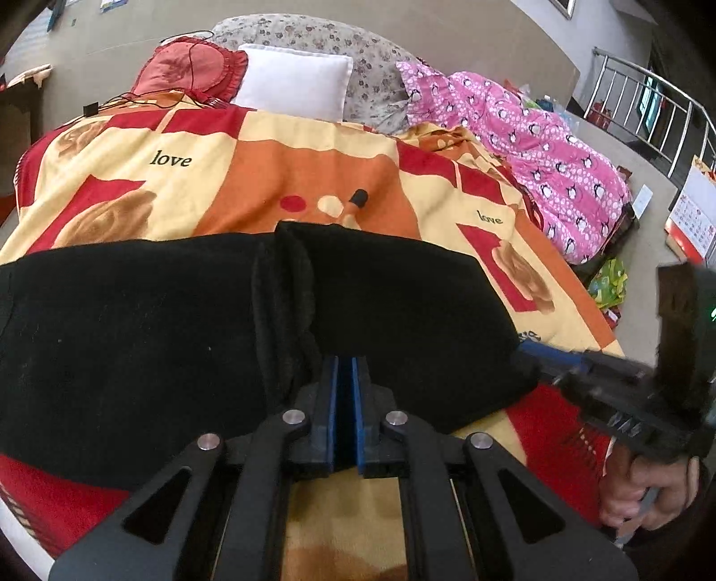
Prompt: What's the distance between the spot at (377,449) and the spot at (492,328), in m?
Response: 0.145

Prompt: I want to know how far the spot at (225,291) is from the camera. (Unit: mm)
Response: 130

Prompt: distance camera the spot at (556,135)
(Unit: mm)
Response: 671

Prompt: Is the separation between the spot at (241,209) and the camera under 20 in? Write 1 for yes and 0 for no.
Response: 1

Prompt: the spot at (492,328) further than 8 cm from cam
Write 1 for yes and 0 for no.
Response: 1

